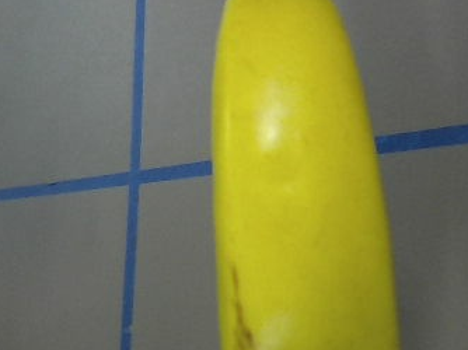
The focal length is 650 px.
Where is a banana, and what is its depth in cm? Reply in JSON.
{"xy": [306, 269], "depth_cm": 13.5}
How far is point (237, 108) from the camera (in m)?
0.155
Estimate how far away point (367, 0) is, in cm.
37.8
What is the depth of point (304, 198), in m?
0.140
